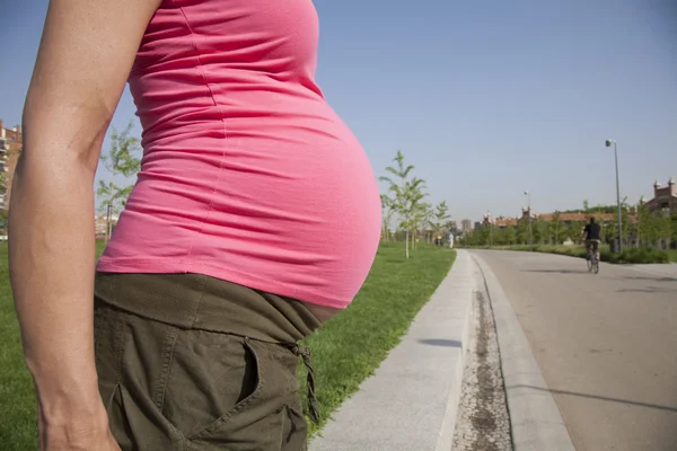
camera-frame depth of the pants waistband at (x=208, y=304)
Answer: 90.7 centimeters
